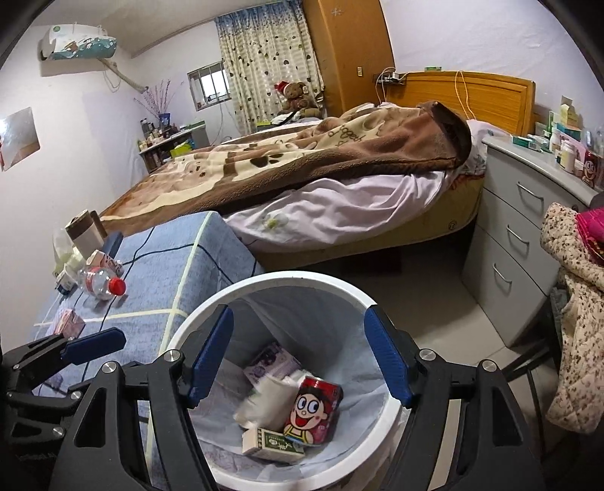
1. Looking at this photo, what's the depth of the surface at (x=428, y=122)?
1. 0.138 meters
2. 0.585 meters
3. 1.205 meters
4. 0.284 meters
2
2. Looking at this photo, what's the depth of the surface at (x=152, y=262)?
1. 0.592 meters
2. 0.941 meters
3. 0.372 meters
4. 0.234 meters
3
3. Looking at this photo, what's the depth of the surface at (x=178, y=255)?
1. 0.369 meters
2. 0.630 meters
1
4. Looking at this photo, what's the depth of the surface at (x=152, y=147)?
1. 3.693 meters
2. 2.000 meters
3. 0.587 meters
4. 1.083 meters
2
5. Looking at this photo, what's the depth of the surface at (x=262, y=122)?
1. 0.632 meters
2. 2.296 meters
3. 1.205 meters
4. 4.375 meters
2
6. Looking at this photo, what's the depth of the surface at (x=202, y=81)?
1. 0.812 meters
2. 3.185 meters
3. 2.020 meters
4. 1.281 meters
3
